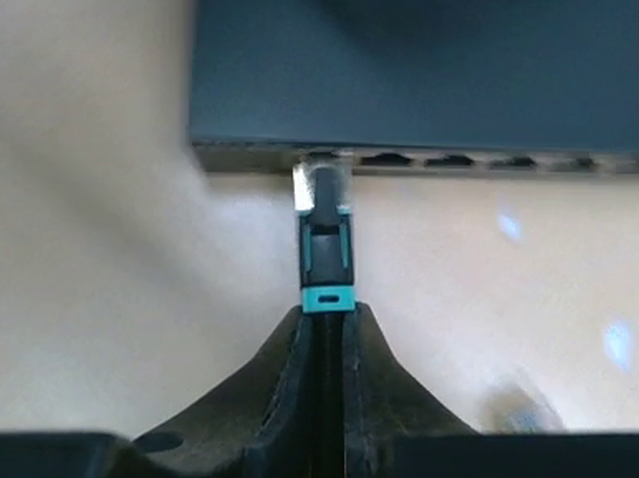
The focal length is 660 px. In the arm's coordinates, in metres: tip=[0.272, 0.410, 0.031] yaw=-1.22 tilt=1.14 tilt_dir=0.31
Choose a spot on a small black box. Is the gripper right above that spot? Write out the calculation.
Small black box: pixel (480, 0)
Spot straight below the gripper: (331, 321)
Offset right in the picture ≈ 0.032 m
Offset up in the picture ≈ 0.066 m
Picture right, in the arm's axes = (cos(yaw), sin(yaw)) = (cos(-1.22), sin(-1.22)) = (0.344, -0.939)
Picture up, in the arm's axes = (-sin(yaw), cos(yaw)) = (0.939, 0.344)
Move = offset right × picture right + offset up × picture up = 0.032 × (0.344, -0.939) + 0.066 × (0.939, 0.344) = (0.073, -0.007) m
Goal = tip + move = (0.272, 0.410) + (0.073, -0.007) = (0.345, 0.403) m
Distance to move = √(0.073² + (-0.007)²) = 0.073 m
Lined up (within 0.02 m)? 0.073 ≥ 0.02, so no
